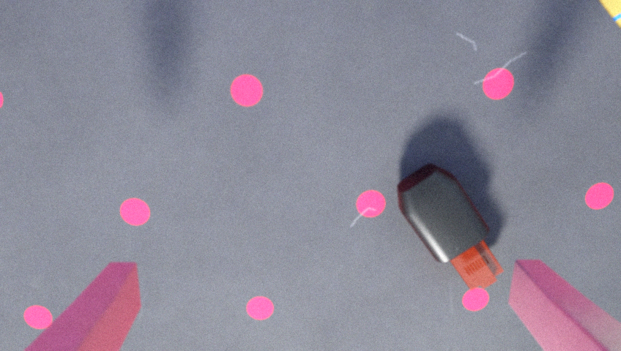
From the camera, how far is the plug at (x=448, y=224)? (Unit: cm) Roughly 14.5 centimetres from the viewpoint.
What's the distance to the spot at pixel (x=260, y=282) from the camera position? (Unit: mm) The depth is 163 millimetres.
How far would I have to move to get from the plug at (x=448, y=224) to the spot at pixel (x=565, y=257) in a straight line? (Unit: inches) I get 2.0 inches.
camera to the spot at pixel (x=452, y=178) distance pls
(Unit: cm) About 14.3 centimetres from the camera.
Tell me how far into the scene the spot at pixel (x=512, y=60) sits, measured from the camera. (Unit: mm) The depth is 142 millimetres.
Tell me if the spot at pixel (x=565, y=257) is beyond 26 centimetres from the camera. no
